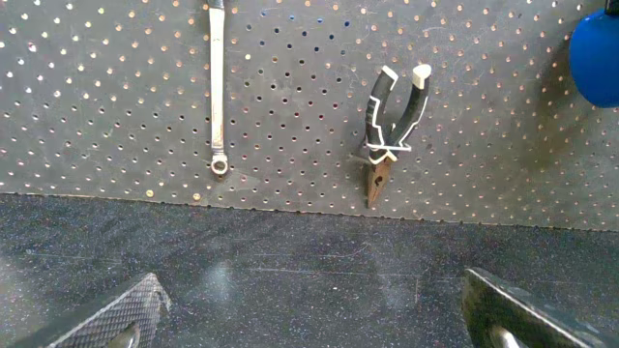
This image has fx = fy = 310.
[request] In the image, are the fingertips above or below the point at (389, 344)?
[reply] above
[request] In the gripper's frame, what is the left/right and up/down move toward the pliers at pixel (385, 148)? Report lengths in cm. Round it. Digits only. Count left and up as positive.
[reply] -7, -4
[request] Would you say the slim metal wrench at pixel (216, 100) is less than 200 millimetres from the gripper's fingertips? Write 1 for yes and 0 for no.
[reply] 0
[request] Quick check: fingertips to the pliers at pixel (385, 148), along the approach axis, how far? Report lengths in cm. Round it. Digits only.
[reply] 22
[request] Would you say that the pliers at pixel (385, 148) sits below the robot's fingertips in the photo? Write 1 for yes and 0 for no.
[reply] 0
